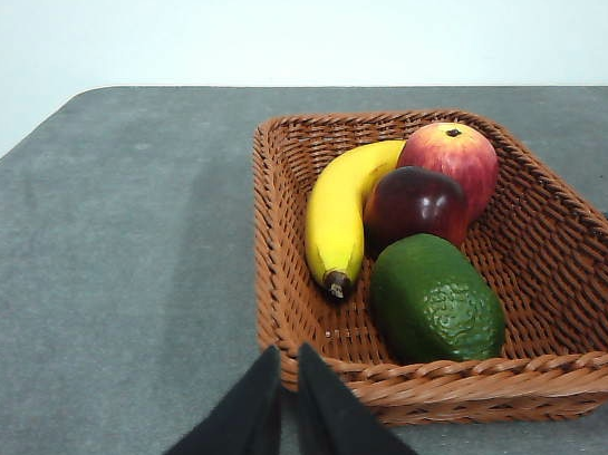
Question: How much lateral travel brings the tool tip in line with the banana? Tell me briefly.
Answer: Approximately 3.0 cm right.

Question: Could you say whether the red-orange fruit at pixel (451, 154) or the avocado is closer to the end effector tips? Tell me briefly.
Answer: That would be the avocado.

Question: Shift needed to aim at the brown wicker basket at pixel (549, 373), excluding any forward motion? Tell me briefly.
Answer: Adjust 9.7 cm right and 4.4 cm down.

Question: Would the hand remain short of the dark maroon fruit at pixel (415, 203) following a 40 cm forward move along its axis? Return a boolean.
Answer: false

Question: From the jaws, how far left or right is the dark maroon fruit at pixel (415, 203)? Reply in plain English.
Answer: 7.3 cm right to line up with the dark maroon fruit at pixel (415, 203).

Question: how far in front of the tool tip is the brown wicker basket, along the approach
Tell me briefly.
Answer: 5.7 cm.

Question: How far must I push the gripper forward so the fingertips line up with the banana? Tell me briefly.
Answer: Roughly 19.7 cm ahead of the tips.

